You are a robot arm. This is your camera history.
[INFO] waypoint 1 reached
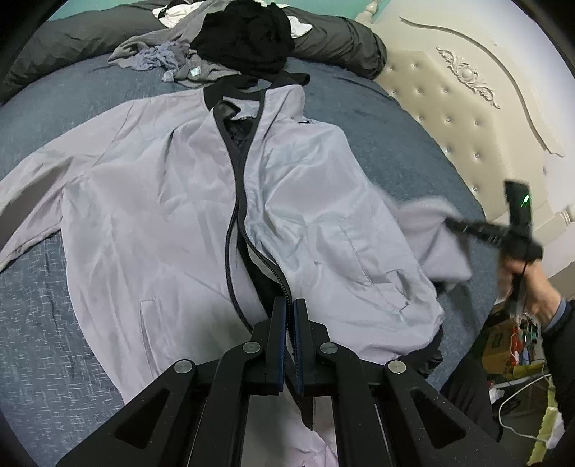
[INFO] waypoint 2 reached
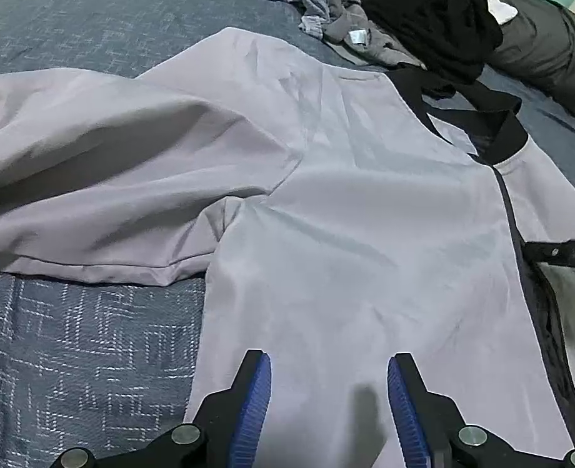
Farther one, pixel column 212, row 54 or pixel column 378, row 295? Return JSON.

{"answer": "pixel column 212, row 54"}

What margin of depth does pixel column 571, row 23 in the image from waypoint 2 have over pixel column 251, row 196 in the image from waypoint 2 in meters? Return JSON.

{"answer_m": 0.520}

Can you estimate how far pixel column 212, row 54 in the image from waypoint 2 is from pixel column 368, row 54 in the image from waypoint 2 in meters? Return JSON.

{"answer_m": 0.280}

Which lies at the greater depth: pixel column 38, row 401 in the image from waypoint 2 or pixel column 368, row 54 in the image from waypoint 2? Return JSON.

{"answer": "pixel column 368, row 54 in the image from waypoint 2"}

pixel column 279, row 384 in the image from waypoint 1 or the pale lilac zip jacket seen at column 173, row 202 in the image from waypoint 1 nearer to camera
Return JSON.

{"answer": "pixel column 279, row 384 in the image from waypoint 1"}

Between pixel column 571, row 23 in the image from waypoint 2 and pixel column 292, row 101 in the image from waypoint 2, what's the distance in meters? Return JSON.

{"answer_m": 0.998}

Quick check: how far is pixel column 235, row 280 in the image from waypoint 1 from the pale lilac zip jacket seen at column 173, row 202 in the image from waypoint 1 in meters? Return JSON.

{"answer_m": 0.103}

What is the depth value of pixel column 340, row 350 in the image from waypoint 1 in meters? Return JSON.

{"answer_m": 0.072}

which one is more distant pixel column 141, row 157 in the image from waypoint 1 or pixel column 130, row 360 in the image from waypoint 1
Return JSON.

{"answer": "pixel column 141, row 157 in the image from waypoint 1"}

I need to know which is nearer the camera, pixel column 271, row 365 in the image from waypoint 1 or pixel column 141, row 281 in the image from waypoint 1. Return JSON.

{"answer": "pixel column 271, row 365 in the image from waypoint 1"}

